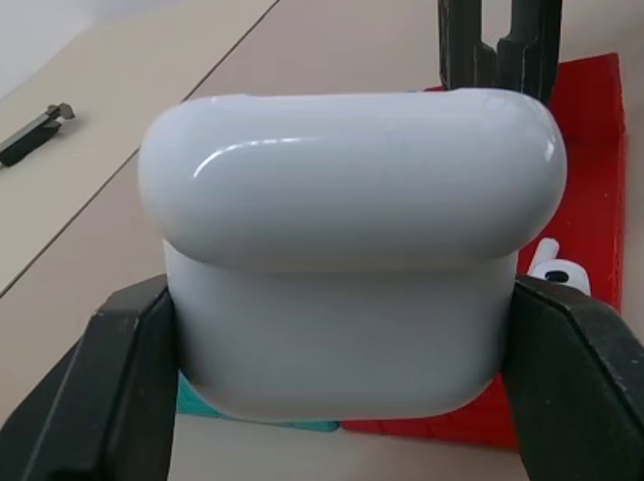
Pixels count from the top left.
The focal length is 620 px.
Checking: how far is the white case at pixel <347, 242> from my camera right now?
The depth is 7.5cm.
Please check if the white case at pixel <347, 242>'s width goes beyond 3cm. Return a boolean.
true
